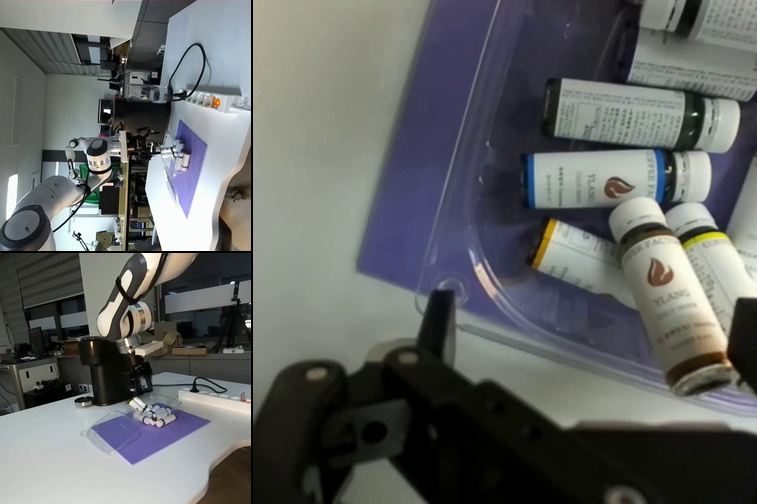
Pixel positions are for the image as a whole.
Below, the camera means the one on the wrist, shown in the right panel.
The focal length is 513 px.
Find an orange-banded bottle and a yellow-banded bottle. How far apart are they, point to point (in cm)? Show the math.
Orange-banded bottle: at (572, 255), depth ≈ 21.9 cm
Yellow-banded bottle: at (718, 269), depth ≈ 19.5 cm
Difference across the image ≈ 5.2 cm
Depth difference = 21.9 - 19.5 = 2.4 cm
Total distance = sqrt(difference across the image^2 + depth difference^2) = sqrt(5.2^2 + 2.4^2) = 5.7 cm
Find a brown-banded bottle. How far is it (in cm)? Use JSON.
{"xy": [671, 301], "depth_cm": 18.0}
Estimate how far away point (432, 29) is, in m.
0.234
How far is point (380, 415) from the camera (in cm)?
11.3
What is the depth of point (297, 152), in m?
0.250
